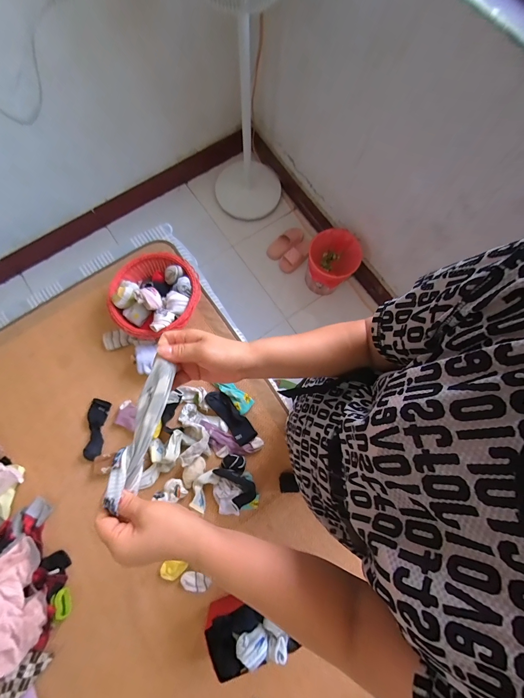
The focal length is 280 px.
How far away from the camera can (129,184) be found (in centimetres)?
144.4

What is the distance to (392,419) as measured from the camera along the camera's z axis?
23.3cm

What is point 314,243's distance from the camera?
4.291 ft

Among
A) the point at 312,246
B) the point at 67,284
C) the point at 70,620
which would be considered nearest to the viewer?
the point at 70,620

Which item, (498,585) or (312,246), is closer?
(498,585)

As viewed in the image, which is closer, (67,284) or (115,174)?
(67,284)

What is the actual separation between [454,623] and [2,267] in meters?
1.98

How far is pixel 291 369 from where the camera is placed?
394 millimetres

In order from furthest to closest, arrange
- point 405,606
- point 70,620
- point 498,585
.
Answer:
point 70,620 → point 405,606 → point 498,585

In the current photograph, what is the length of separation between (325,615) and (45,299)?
114.3 cm

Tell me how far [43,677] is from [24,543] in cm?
33.9

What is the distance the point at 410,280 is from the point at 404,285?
0.04 metres

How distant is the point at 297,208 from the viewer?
1544mm

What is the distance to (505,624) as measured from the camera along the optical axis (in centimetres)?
16.6

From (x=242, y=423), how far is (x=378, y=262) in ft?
3.14

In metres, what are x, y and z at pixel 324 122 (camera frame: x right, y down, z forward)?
(0.248, -0.905, 1.118)

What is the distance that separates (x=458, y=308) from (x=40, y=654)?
48.44 inches

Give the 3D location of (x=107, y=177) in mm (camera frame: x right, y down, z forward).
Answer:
(-747, -830, 1355)

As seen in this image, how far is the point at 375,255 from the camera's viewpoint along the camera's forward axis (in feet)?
4.14

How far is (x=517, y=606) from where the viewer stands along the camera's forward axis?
16.7 cm

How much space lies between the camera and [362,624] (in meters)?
0.29

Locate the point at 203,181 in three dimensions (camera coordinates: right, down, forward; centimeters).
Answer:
(-32.5, -93.6, 156.2)

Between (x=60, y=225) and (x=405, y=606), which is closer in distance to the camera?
(x=405, y=606)
